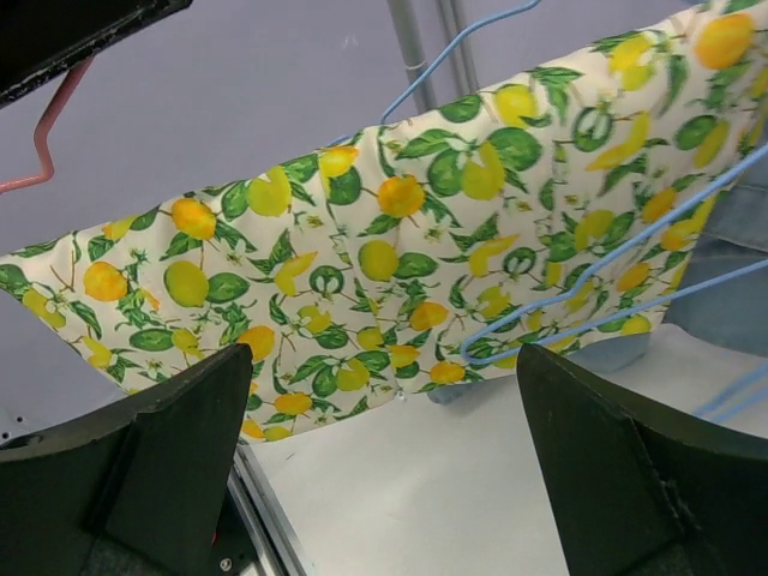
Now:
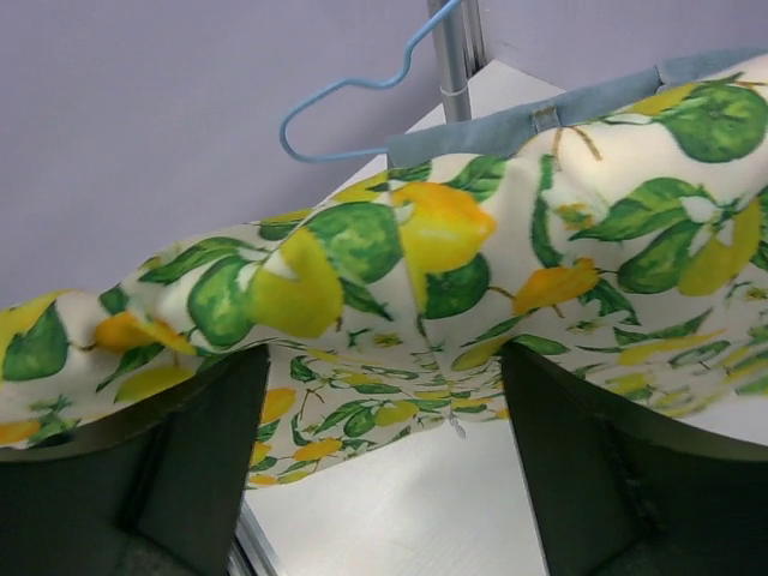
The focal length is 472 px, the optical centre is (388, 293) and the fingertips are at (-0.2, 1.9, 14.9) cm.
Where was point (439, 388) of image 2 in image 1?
[370, 320]
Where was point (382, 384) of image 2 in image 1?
[332, 326]
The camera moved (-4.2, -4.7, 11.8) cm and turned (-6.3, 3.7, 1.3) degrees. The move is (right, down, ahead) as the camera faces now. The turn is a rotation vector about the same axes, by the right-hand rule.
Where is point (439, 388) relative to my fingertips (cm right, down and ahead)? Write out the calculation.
Match in image 1: (370, 320)
Lens distortion: small
Without the rotation = (370, 320) rotated by (6.3, -3.7, -1.3) degrees = (339, 269)
Parallax in y = 269 - 388 = -119 px
Pixels from centre = 269 - 293 = -24 px
Depth = (focal length * move down - pixels from centre * move ahead) / parallax = (472 * (-4.7) - (-24) * 11.8) / (-119) = (-2218.4 - (-283.2)) / (-119) = -1935.2 / (-119) = 16.3 cm
Right of the camera = (x - centre x) * depth / focal length = (439 - 388) * 16.3 / 472 = 1.8 cm
Down from the camera = (y - centre y) * depth / focal length = (388 - 293) * 16.3 / 472 = 3.3 cm
Offset = (right, down, depth) - fingertips = (1.8, 3.3, 16.3) - (-0.2, 1.9, 14.9) = (2.0, 1.4, 1.4) cm
Between the fingers? no
